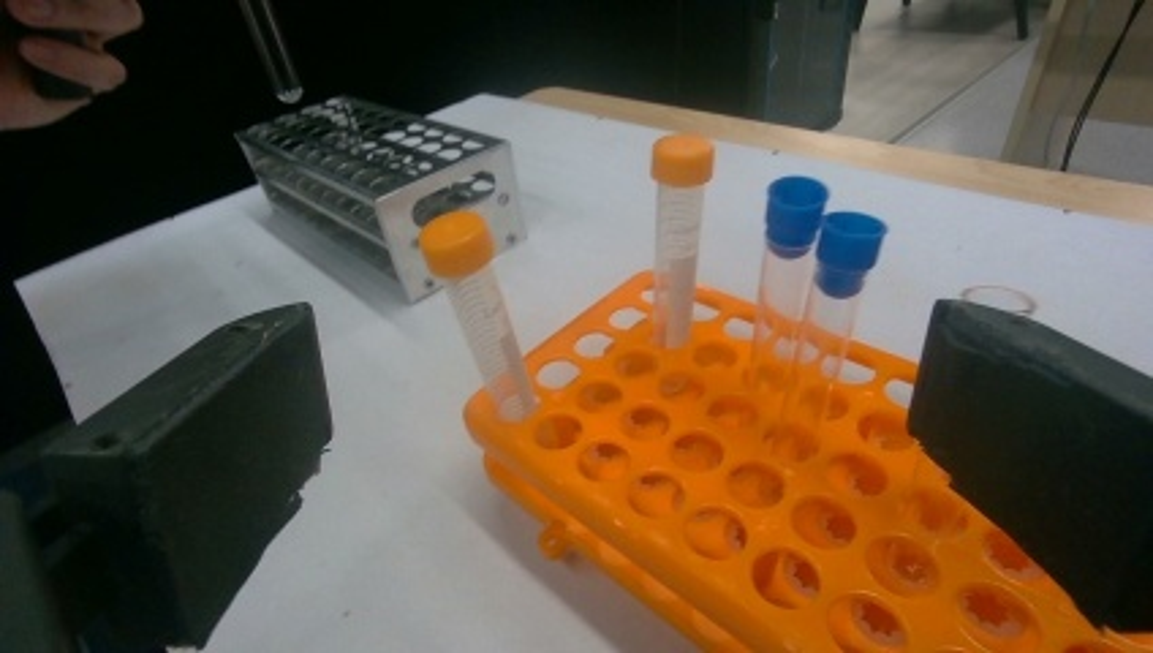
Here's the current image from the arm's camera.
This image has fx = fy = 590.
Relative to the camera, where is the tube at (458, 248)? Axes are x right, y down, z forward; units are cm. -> (-3.4, -2.2, 16.9)
